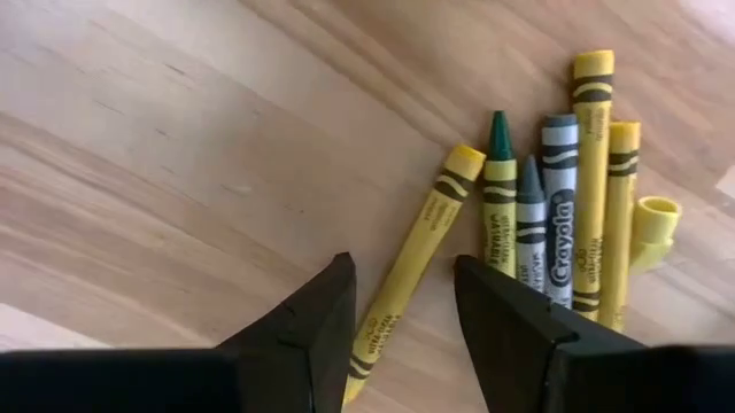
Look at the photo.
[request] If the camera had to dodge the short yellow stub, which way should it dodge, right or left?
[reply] left
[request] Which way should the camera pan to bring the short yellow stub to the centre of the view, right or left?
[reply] right
